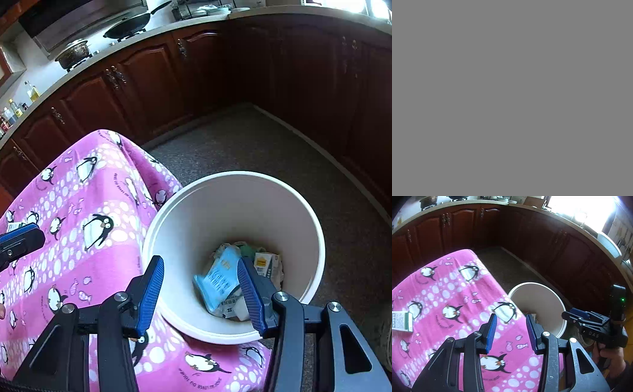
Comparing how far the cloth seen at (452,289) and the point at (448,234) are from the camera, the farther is the point at (448,234).
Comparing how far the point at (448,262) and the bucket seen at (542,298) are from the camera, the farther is the bucket seen at (542,298).
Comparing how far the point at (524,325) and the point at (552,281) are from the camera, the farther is the point at (552,281).
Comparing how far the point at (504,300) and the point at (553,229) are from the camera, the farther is the point at (553,229).
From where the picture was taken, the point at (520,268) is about 119 centimeters away.
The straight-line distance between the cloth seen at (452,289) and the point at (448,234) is 94 centimeters.
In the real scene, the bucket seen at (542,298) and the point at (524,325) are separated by 29 centimeters, point to point.
